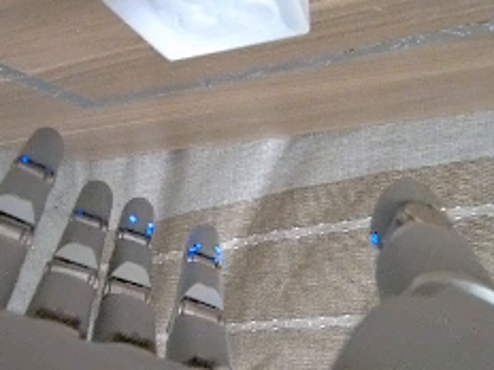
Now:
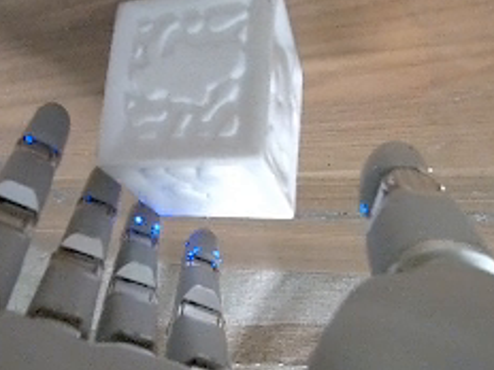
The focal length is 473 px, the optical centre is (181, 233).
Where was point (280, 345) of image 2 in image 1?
[295, 209]
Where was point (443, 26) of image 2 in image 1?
out of view
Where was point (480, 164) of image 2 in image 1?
out of view
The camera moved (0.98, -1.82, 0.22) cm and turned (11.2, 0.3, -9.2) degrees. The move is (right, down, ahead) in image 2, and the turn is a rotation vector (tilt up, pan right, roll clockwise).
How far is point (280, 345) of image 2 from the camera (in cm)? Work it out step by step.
Match in image 1: (295, 209)
Lens distortion: small, but non-square pixels can throw off triangulation
Depth ≈ 60.0 cm
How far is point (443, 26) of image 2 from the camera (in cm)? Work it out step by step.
Match in image 1: out of view, so can't triangulate
Depth ≈ 14.4 cm
